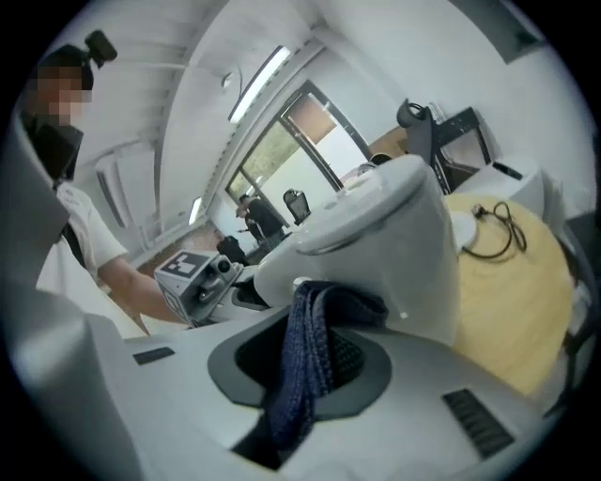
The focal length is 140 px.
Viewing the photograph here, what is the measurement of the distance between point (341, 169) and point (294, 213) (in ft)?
4.800

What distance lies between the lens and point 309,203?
3.086 meters

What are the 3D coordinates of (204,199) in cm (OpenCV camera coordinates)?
(-309.3, -117.6, 380.9)

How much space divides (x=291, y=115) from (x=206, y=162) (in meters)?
2.023

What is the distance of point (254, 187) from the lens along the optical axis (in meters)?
3.414

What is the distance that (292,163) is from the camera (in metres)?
2.745

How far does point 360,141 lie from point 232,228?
403.1 cm

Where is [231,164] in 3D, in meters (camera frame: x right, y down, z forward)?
(-1.705, -1.719, 2.928)

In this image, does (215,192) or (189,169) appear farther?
(215,192)

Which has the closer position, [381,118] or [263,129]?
[381,118]

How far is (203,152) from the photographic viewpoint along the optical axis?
2175 millimetres

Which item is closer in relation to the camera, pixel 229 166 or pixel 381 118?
pixel 381 118

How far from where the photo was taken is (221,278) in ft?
0.516

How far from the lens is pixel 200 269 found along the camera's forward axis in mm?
149

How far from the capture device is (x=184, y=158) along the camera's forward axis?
1888 mm

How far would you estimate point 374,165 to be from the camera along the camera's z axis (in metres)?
0.827

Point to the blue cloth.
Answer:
[324, 306]

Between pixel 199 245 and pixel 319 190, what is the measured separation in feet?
12.276
